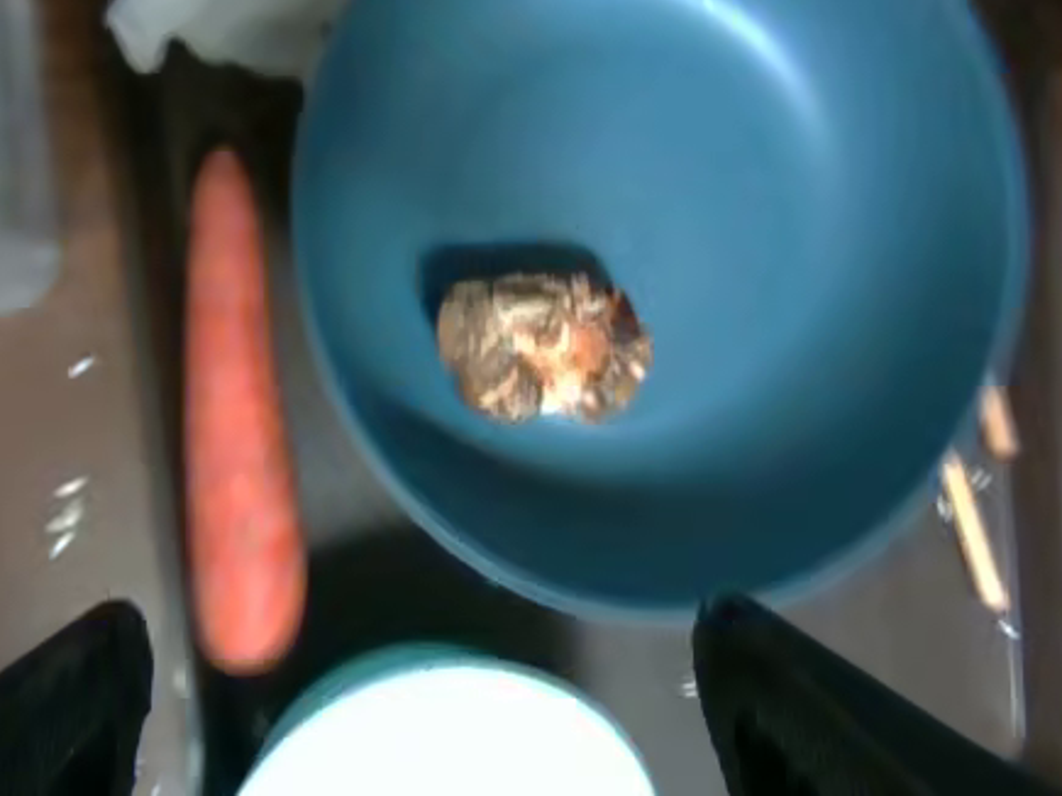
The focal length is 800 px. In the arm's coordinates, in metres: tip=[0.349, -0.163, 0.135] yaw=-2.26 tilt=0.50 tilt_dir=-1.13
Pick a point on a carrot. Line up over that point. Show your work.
Carrot: pixel (242, 528)
Where the gripper would land: (313, 469)
Gap right in the picture ≈ -0.020 m
Gap up in the picture ≈ -0.010 m
Picture right, in the arm's axes = (cos(yaw), sin(yaw)) = (cos(-2.26), sin(-2.26)) = (-0.636, -0.772)
Picture up, in the arm's axes = (-sin(yaw), cos(yaw)) = (0.772, -0.636)
Move = gap right × picture right + gap up × picture up = -0.020 × (-0.636, -0.772) + (-0.010) × (0.772, -0.636) = (0.005, 0.022) m
New position = tip + move = (0.349, -0.163) + (0.005, 0.022) = (0.354, -0.141) m
Length of the move = √(0.005² + 0.022²) = 0.023 m
Lined up already (within 0.02 m)? 0.023 ≥ 0.02, so no
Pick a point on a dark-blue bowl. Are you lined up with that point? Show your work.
Dark-blue bowl: pixel (689, 96)
Where the gripper would land: (313, 469)
Gap right in the picture ≈ 0.113 m
Gap up in the picture ≈ 0.116 m
Picture right, in the arm's axes = (cos(yaw), sin(yaw)) = (cos(-2.26), sin(-2.26)) = (-0.636, -0.772)
Picture up, in the arm's axes = (-sin(yaw), cos(yaw)) = (0.772, -0.636)
Move = gap right × picture right + gap up × picture up = 0.113 × (-0.636, -0.772) + 0.116 × (0.772, -0.636) = (0.018, -0.161) m
New position = tip + move = (0.349, -0.163) + (0.018, -0.161) = (0.367, -0.324) m
Length of the move = √(0.018² + (-0.161)²) = 0.162 m
Lined up (within 0.02 m)? 0.162 ≥ 0.02, so no
